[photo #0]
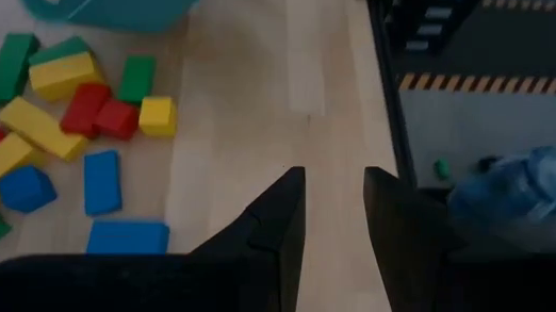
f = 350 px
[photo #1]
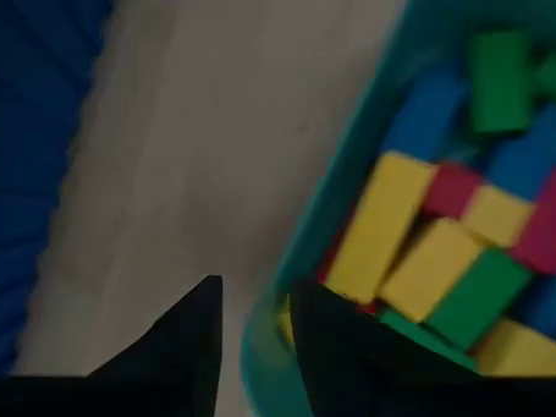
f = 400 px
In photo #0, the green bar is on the left.
